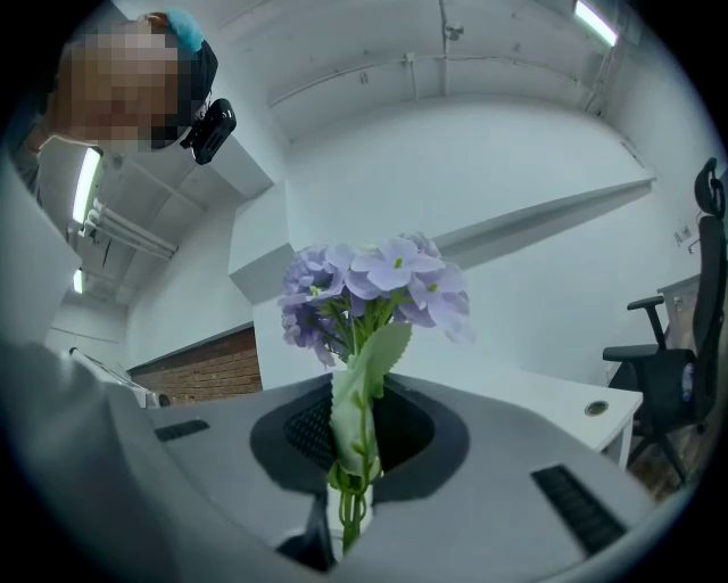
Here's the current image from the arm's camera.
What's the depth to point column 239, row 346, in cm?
101.9 centimeters.

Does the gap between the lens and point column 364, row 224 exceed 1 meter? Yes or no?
No.

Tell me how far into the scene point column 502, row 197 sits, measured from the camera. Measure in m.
0.711 meters.

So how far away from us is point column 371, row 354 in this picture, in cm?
8.4 centimeters.

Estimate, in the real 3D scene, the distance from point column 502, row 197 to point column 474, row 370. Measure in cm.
89.2 centimeters.

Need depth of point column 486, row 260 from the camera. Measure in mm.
781 millimeters.

